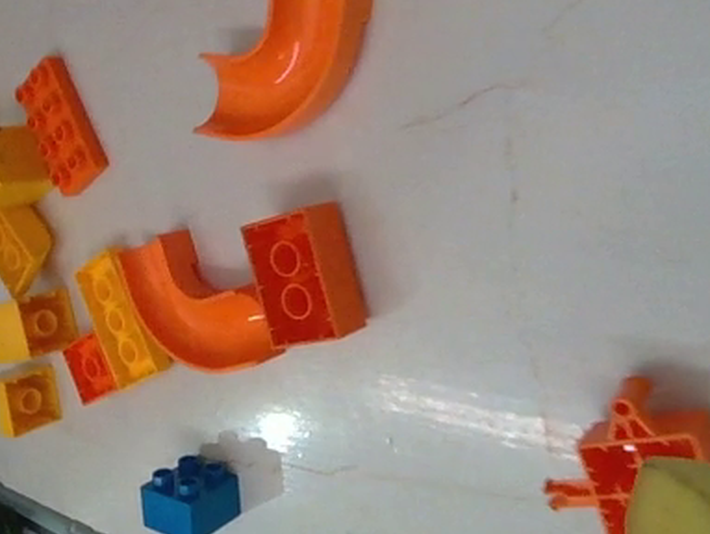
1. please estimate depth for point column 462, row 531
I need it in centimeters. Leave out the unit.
27.2
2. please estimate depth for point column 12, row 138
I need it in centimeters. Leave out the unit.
33.8
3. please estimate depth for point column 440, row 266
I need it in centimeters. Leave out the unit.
25.7
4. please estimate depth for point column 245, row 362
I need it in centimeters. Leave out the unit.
28.9
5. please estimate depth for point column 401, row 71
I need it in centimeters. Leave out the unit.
25.0
